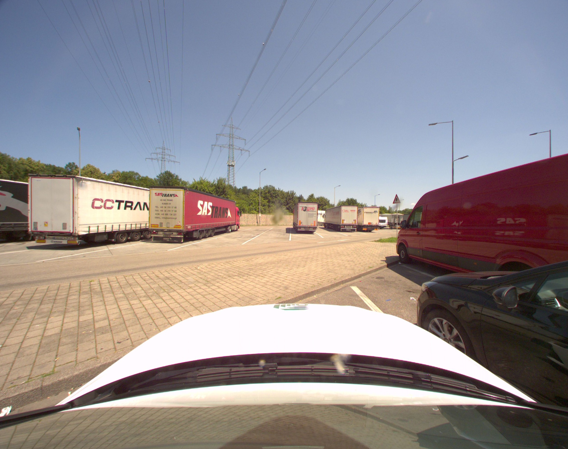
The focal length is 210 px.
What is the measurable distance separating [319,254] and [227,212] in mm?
18079

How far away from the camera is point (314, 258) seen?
8377mm

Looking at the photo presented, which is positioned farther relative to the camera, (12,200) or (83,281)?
(12,200)

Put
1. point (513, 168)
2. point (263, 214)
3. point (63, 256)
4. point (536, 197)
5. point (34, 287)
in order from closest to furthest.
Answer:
point (536, 197) → point (513, 168) → point (34, 287) → point (63, 256) → point (263, 214)

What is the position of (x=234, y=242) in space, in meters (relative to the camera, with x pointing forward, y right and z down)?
(16.94, -4.29, 1.48)

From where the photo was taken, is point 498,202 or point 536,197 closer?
point 536,197

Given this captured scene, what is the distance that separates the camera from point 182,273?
19.0ft

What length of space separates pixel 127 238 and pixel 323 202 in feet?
199

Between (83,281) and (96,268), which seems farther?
(96,268)

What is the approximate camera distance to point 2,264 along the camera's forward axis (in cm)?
821

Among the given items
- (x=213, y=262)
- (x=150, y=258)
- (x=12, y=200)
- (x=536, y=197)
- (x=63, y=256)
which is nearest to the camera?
(x=536, y=197)

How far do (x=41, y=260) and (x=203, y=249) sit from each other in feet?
21.6

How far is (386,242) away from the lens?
46.8 ft

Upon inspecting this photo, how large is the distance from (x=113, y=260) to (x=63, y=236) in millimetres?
6939

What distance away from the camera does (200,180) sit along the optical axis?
143 feet

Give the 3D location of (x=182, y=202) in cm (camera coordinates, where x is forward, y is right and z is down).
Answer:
(1474, -734, -143)

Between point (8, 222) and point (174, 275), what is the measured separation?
1664 centimetres

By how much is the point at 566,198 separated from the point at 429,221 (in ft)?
10.9

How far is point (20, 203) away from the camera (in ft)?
46.1

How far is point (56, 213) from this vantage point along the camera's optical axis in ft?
37.7

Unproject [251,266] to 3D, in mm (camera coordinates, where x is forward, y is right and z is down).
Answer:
(6898, -1191, 1374)

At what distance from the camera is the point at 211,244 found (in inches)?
606

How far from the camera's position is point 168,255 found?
10.1m
